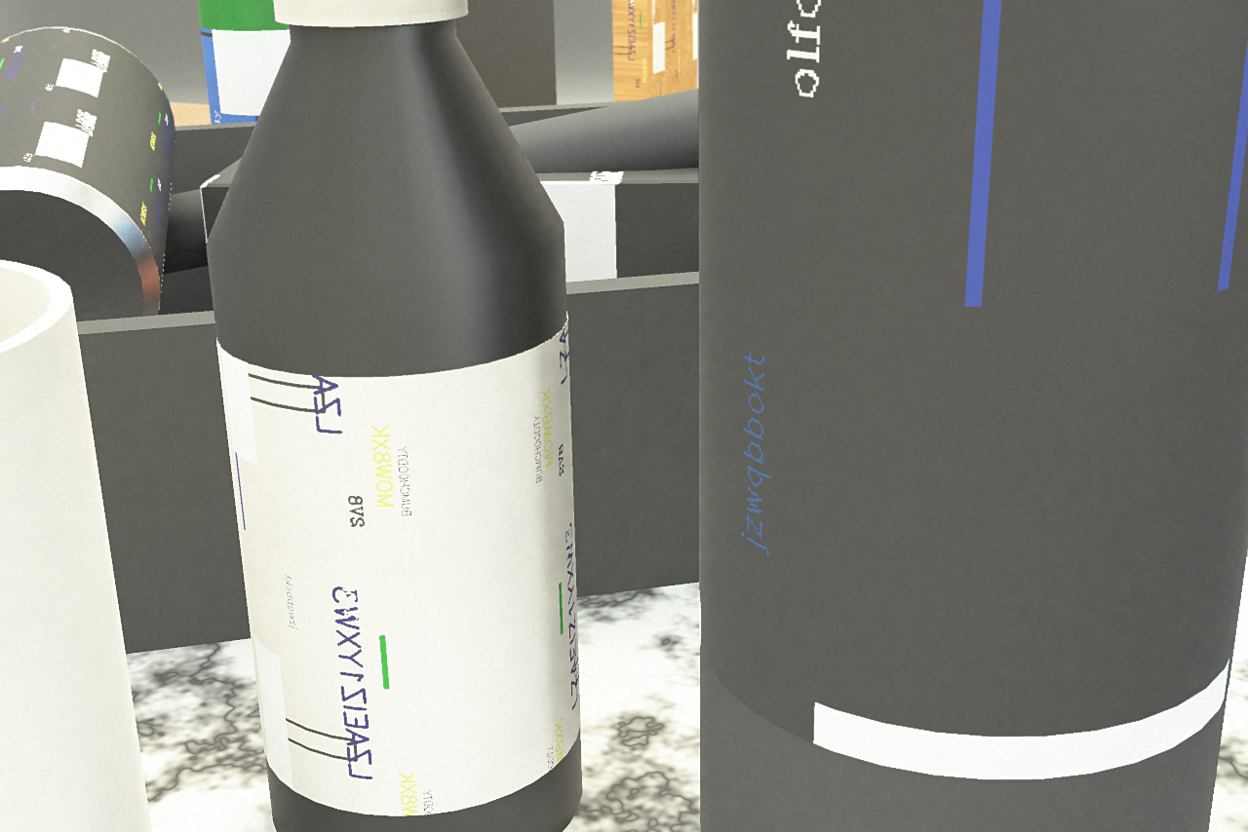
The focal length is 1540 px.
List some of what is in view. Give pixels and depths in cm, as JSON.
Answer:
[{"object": "bottle", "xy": [400, 436], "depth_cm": 23.5}]

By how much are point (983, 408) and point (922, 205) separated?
2.9 centimetres

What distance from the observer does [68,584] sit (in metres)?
0.229

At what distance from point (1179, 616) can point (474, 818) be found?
12.0cm

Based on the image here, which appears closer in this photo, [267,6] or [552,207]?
[552,207]

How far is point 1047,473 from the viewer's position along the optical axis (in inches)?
8.10

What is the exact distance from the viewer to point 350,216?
8.96 inches

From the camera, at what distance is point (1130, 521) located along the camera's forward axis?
0.210 meters

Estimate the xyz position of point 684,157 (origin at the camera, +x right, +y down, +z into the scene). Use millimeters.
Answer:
(19, -80, 473)

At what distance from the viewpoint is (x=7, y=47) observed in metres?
0.465

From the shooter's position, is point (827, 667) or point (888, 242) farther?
point (827, 667)

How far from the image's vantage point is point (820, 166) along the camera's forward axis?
7.98 inches

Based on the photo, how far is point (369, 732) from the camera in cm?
25.4

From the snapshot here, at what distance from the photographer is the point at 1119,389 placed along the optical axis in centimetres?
20.3

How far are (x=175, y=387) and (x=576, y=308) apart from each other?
88 mm

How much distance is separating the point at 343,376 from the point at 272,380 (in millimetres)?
13

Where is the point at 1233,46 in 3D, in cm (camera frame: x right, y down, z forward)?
(7.6, -4.6, 19.1)

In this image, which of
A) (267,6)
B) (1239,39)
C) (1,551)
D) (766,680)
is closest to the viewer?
(1239,39)
